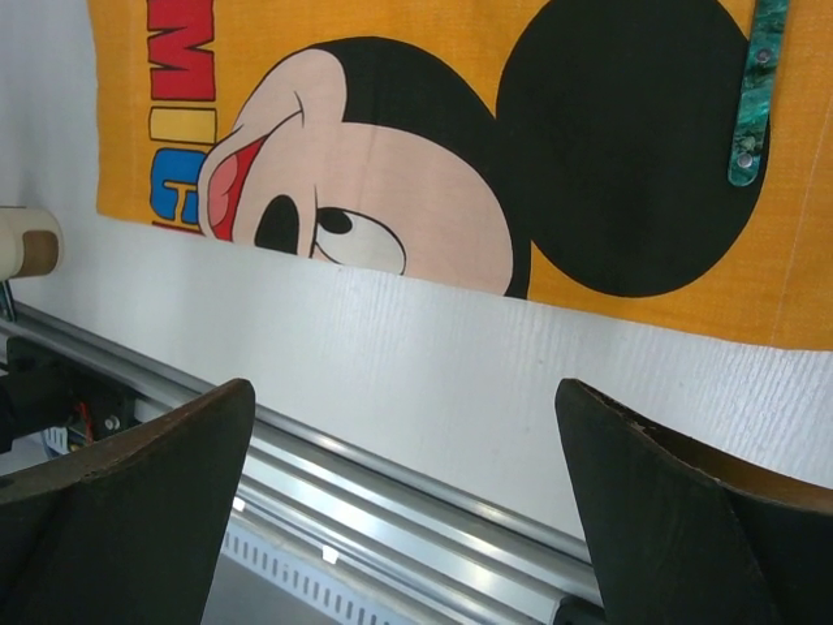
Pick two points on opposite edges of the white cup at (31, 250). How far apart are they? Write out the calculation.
Physical span ≈ 6.4 cm
Opposite edges: (31, 208), (31, 275)
Span in the image = 275 - 208 = 67 px
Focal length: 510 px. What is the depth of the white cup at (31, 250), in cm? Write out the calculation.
Depth = focal length * physical span / span in the image = 510 * 6.4 / 67 = 48.7 cm
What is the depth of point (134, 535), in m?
0.09
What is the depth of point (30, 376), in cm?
48.6
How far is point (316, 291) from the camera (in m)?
0.37
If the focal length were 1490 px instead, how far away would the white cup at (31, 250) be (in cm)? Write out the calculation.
Depth = focal length * physical span / span in the image = 1490 * 6.4 / 67 = 142.3 cm
